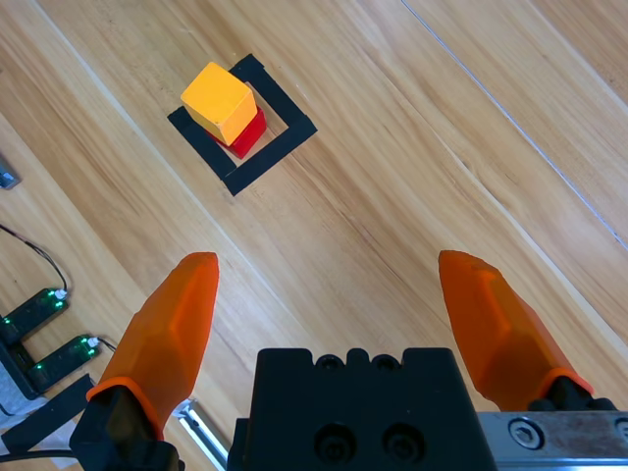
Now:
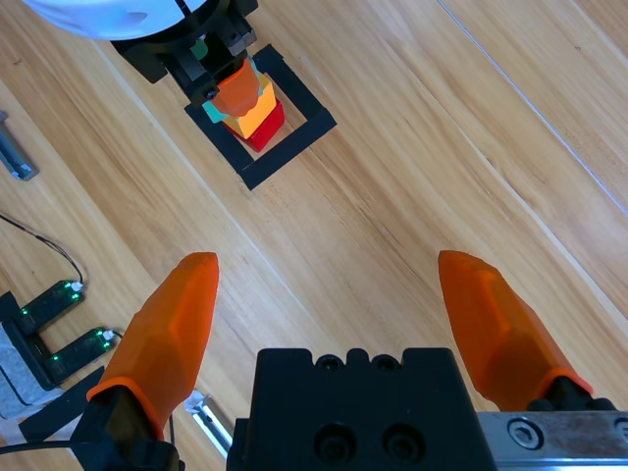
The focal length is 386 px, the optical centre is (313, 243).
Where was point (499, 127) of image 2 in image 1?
[474, 131]
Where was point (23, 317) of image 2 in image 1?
[5, 326]
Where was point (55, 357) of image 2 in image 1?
[38, 366]
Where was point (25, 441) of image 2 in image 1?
[7, 452]
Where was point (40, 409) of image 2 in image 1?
[23, 419]
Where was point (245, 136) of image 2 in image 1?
[228, 143]
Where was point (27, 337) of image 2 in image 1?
[10, 346]
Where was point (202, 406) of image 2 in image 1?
[189, 411]
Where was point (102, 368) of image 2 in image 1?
[87, 375]
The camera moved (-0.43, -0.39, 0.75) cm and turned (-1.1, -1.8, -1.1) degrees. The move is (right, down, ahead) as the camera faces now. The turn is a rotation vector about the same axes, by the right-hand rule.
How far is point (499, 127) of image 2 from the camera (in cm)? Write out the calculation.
Same point in image 1: (474, 131)
Lens distortion: small
Corrected for the turn = (474, 131) rotated by (1.1, 1.8, 1.1) degrees = (492, 125)
Disparity in x = 492 - 499 = -7 px, too small to triangulate
Depth ≈ 35.8 cm
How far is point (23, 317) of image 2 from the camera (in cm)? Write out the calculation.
Same point in image 1: (5, 326)
Lens distortion: small
Corrected for the turn = (5, 326) rotated by (1.1, 1.8, 1.1) degrees = (24, 311)
Disparity in y = 311 - 317 = -6 px, too small to triangulate
Depth ≈ 33.2 cm
